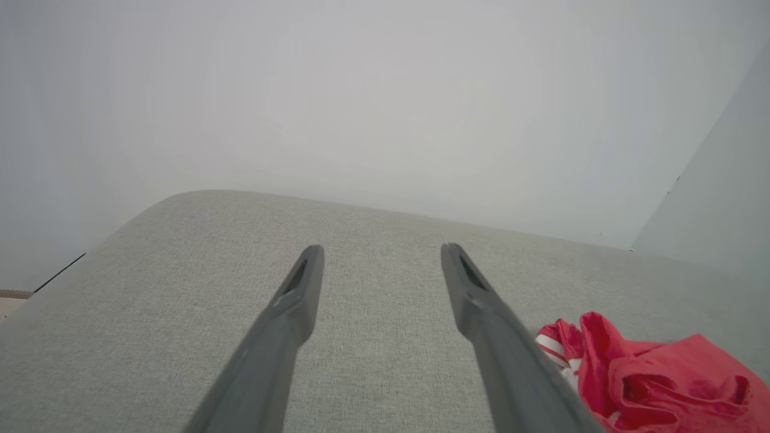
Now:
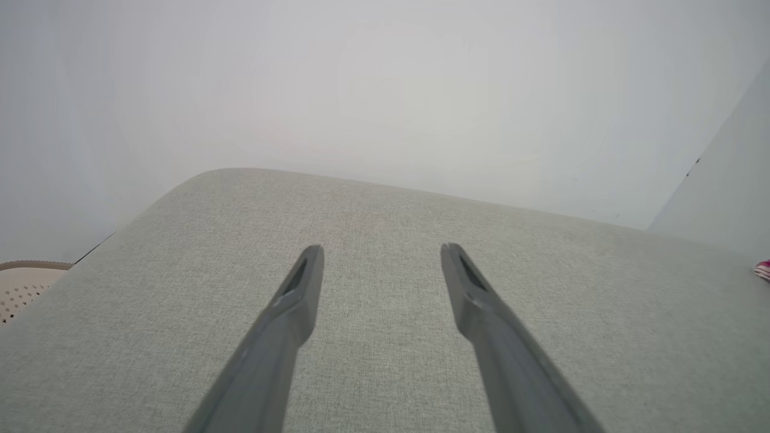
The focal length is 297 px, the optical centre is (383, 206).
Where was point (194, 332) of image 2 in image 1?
[142, 391]
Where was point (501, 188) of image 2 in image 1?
[485, 207]
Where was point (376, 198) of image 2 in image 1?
[355, 224]
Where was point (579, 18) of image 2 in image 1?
[558, 40]
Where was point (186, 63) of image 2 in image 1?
[158, 81]
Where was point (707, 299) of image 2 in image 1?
[696, 327]
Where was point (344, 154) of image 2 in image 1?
[325, 174]
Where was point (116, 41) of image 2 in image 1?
[83, 59]
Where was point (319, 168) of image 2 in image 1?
[298, 188]
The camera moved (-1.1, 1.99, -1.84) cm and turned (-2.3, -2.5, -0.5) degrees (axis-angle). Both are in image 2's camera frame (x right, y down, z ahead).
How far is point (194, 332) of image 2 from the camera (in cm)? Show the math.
Match in image 1: (142, 391)
Lens distortion: too large to triangulate
Depth ≈ 21.7 cm
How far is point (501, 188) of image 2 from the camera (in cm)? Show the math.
Match in image 1: (485, 207)
Lens distortion: small
Corrected for the turn = (485, 207) rotated by (2.3, 2.5, 0.5) degrees = (500, 196)
Disparity in y = 196 - 188 = 8 px, too small to triangulate
Depth ≈ 68.7 cm
